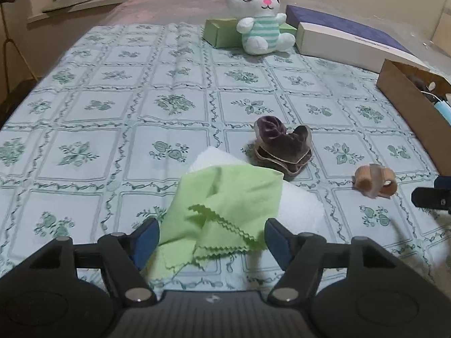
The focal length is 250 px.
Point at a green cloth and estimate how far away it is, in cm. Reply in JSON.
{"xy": [219, 211], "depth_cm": 16.3}
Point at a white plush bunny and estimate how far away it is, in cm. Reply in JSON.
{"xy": [258, 13], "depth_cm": 38.6}
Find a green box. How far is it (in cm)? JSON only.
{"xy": [219, 31], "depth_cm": 43.4}
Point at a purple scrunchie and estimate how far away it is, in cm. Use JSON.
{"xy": [283, 149], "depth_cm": 22.1}
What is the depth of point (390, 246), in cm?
18.2
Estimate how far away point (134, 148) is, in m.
0.247
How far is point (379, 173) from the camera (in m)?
0.215
